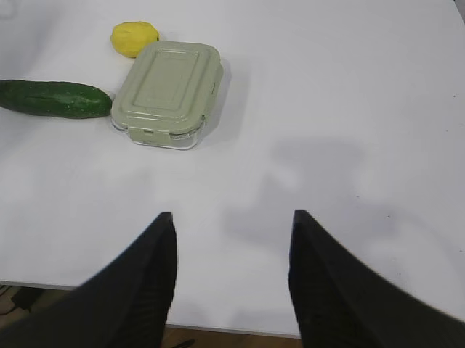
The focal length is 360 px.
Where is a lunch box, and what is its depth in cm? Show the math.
Pixel: (167, 94)
Edges: (127, 74), (212, 111)
Size in the image = sqrt((212 - 127)**2 + (111 - 74)**2) = 93 px
Real size ~ 11.1 cm
Depth = focal length * real size / size in the image = 360 * 11.1 / 93 = 43.0 cm
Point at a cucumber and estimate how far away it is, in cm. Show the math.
Pixel: (54, 98)
Edges: (54, 117), (56, 82)
Size in the image = sqrt((56 - 54)**2 + (117 - 82)**2) = 35 px
Real size ~ 4.3 cm
Depth = focal length * real size / size in the image = 360 * 4.3 / 35 = 44.2 cm
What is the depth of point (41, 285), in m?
0.347
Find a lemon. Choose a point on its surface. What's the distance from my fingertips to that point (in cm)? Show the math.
Where the fingertips would meet: pixel (230, 235), depth ~ 12.1 cm
Lemon: pixel (134, 38), depth ~ 49.6 cm
Ahead = object depth - fingertip depth = 49.6 - 12.1 = 37.5 cm
Right of the fingertips ~ -13.6 cm
Down from the fingertips ~ -19.5 cm
Total distance = sqrt(ahead**2 + right**2 + down**2) = sqrt(37.5**2 + (-13.6)**2 + (-19.5)**2) = 44.4 cm
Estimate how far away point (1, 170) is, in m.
0.422
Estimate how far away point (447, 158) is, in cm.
40.8
